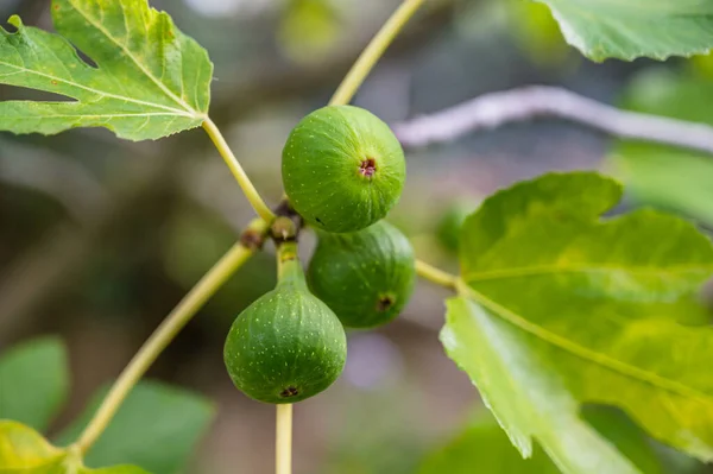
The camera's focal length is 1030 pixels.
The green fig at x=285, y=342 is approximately 3.2 centimeters in width.
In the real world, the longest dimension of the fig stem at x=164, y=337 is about 9.3 centimeters.
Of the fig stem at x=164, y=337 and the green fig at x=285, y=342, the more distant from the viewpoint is the fig stem.
